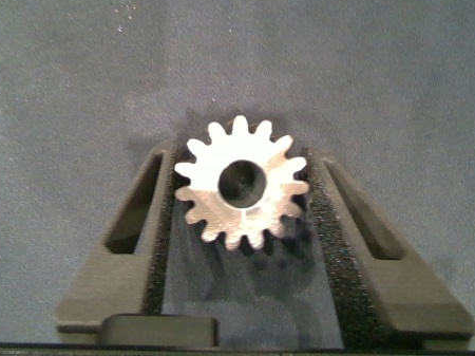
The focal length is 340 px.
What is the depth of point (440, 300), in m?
0.068
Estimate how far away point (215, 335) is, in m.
0.062
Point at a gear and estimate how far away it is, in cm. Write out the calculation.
Pixel: (241, 190)
Endpoints: (239, 116), (244, 236)
Apparent size = √((244 − 239)² + (236 − 116)²) = 120 px
True size ≈ 3.9 cm
Depth = focal length × true size ÷ apparent size = 340 × 3.9 ÷ 120 = 11.1 cm
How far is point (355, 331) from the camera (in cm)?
7.9
